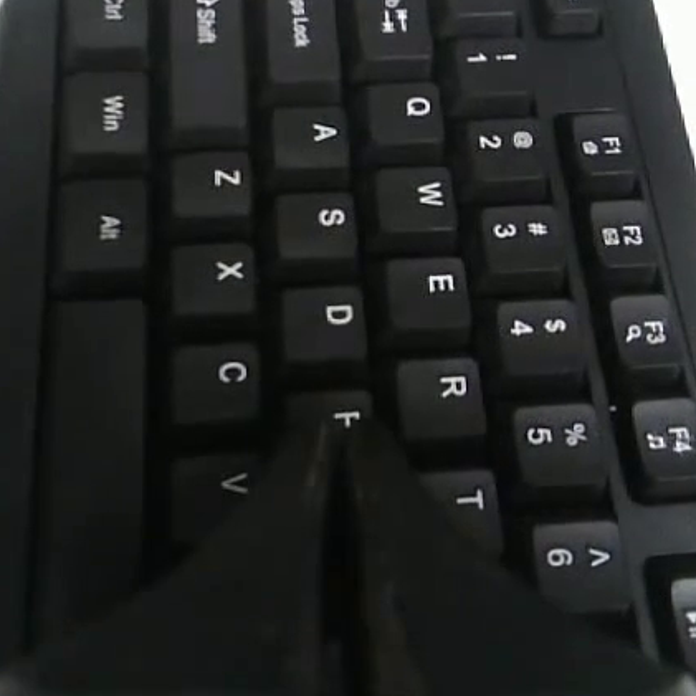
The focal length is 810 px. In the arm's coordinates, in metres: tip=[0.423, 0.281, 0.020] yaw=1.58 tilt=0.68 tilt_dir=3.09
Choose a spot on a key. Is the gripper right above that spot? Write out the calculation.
Key: pixel (101, 215)
Going straight down, the gripper lands at: (330, 526)
Gap right in the picture ~ -0.043 m
Gap up in the picture ~ 0.053 m
Picture right, in the arm's axes = (cos(yaw), sin(yaw)) = (cos(1.58), sin(1.58)) = (-0.009, 1.000)
Picture up, in the arm's axes = (-sin(yaw), cos(yaw)) = (-1.000, -0.009)
Move = gap right * picture right + gap up * picture up = -0.043 * (-0.009, 1.000) + 0.053 * (-1.000, -0.009) = (-0.053, -0.043) m
Goal = tip + move = (0.423, 0.281) + (-0.053, -0.043) = (0.370, 0.238) m
Length of the move = sqrt((-0.053)**2 + (-0.043)**2) = 0.068 m
Lined up (within 0.02 m)? 0.068 >= 0.02, so no
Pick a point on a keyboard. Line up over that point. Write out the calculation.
Keyboard: pixel (278, 194)
Going straight down, the gripper lands at: (330, 526)
Gap right in the picture ~ -0.010 m
Gap up in the picture ~ 0.060 m
Picture right, in the arm's axes = (cos(yaw), sin(yaw)) = (cos(1.58), sin(1.58)) = (-0.009, 1.000)
Picture up, in the arm's axes = (-sin(yaw), cos(yaw)) = (-1.000, -0.009)
Move = gap right * picture right + gap up * picture up = -0.010 * (-0.009, 1.000) + 0.060 * (-1.000, -0.009) = (-0.060, -0.011) m
Goal = tip + move = (0.423, 0.281) + (-0.060, -0.011) = (0.363, 0.270) m
Length of the move = sqrt((-0.060)**2 + (-0.011)**2) = 0.061 m
Already lined up (within 0.02 m)? 0.061 >= 0.02, so no
